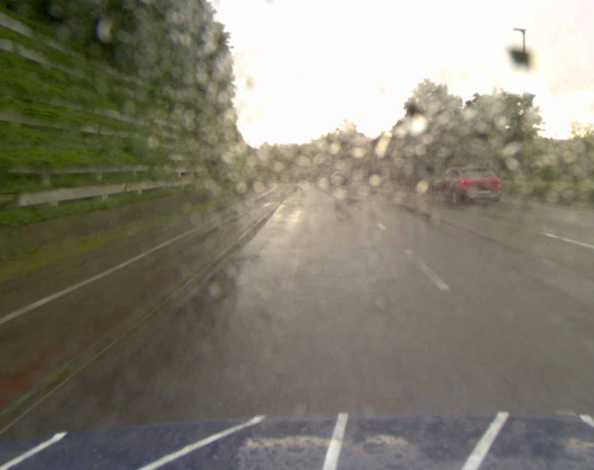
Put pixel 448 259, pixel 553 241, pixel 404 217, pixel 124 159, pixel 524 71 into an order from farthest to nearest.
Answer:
1. pixel 524 71
2. pixel 404 217
3. pixel 124 159
4. pixel 553 241
5. pixel 448 259

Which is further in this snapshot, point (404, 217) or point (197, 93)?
point (197, 93)

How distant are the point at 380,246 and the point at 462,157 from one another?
2799 centimetres

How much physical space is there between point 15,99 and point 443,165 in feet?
107

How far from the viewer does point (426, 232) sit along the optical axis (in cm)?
1144

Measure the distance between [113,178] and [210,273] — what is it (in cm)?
750

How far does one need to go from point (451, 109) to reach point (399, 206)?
25.1 m

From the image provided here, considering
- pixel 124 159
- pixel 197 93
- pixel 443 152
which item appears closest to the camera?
pixel 124 159

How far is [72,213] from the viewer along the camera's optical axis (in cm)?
1101

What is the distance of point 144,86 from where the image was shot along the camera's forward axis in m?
20.1

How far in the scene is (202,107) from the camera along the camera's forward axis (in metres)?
29.3

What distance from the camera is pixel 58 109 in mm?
12080

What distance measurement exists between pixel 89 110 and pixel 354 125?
55.9 meters

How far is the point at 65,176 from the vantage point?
11145 millimetres

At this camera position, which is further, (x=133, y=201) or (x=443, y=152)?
(x=443, y=152)

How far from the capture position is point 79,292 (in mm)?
6931

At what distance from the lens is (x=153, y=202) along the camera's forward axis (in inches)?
624

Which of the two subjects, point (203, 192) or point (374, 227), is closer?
point (374, 227)

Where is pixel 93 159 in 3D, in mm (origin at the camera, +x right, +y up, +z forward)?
(-4801, 1875, 11853)

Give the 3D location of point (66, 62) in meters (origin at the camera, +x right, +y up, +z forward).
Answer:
(-6.14, 4.71, 13.06)

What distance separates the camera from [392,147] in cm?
4105

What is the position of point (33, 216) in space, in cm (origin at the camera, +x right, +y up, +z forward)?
(-520, 42, 1017)

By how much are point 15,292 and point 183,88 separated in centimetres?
2340
